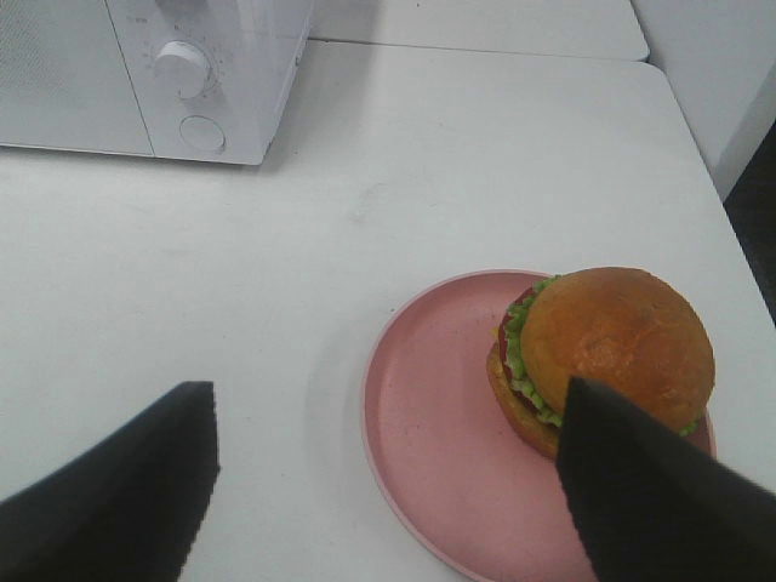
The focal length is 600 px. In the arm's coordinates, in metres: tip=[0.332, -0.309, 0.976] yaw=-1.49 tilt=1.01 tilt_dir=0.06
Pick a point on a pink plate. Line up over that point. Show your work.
Pink plate: at (424, 412)
Spot straight below the gripper: below the picture
Gap right in the picture ≈ 0.039 m
Gap up in the picture ≈ 0.110 m
Picture right, in the arm's axes = (cos(yaw), sin(yaw)) = (cos(-1.49), sin(-1.49)) = (0.081, -0.997)
Picture up, in the arm's axes = (-sin(yaw), cos(yaw)) = (0.997, 0.081)
Move = gap right * picture right + gap up * picture up = 0.039 * (0.081, -0.997) + 0.110 * (0.997, 0.081) = (0.113, -0.030) m
New position = tip + move = (0.332, -0.309) + (0.113, -0.030) = (0.445, -0.339) m
Distance to move = sqrt(0.113^2 + (-0.030)^2) = 0.117 m
Lined up to begin with (within 0.02 m)? 0.117 >= 0.02, so no
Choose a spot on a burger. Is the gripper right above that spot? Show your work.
Burger: at (604, 353)
Spot straight below the gripper: below the picture
Gap right in the picture ≈ 0.117 m
Gap up in the picture ≈ 0.100 m
Picture right, in the arm's axes = (cos(yaw), sin(yaw)) = (cos(-1.49), sin(-1.49)) = (0.081, -0.997)
Picture up, in the arm's axes = (-sin(yaw), cos(yaw)) = (0.997, 0.081)
Move = gap right * picture right + gap up * picture up = 0.117 * (0.081, -0.997) + 0.100 * (0.997, 0.081) = (0.109, -0.109) m
New position = tip + move = (0.332, -0.309) + (0.109, -0.109) = (0.441, -0.418) m
Distance to move = sqrt(0.109^2 + (-0.109)^2) = 0.154 m
Lined up (within 0.02 m)? 0.154 >= 0.02, so no
